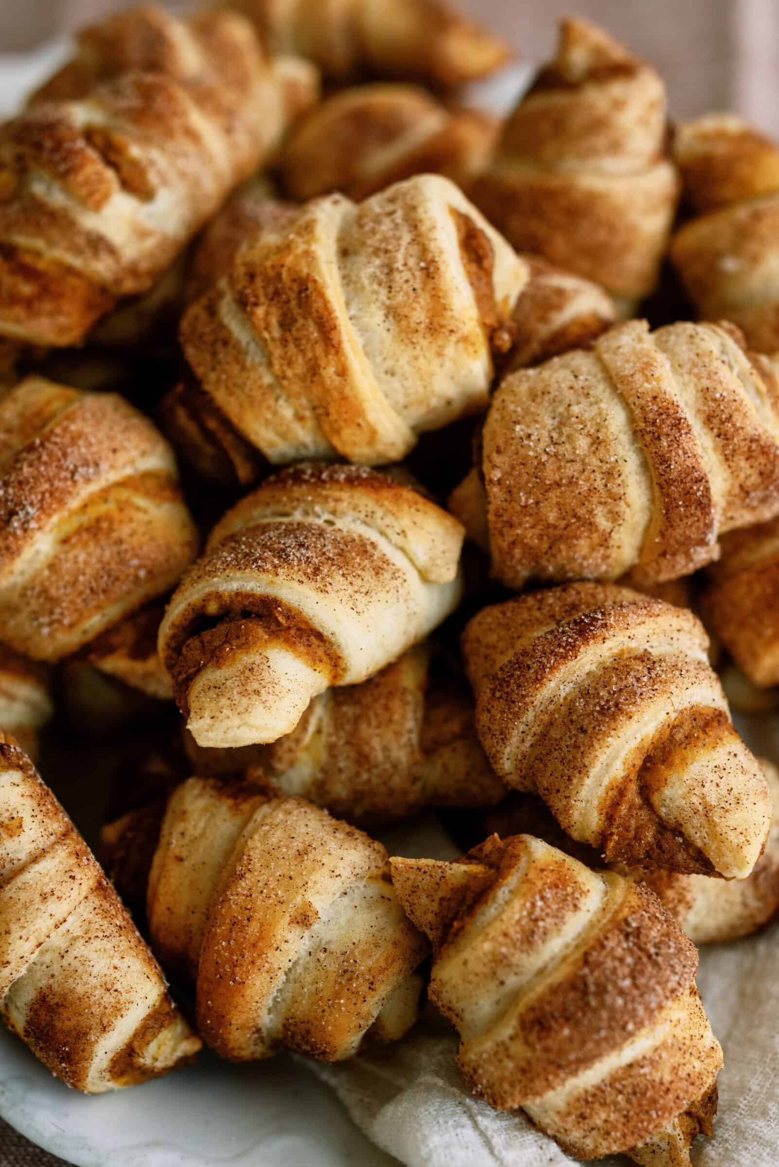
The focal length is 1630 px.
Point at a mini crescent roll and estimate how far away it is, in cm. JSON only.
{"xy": [306, 599], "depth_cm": 26.5}
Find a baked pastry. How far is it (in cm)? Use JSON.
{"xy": [358, 325], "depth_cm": 28.0}
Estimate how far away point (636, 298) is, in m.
0.342
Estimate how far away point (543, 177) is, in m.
0.329
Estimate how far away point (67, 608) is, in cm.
28.8
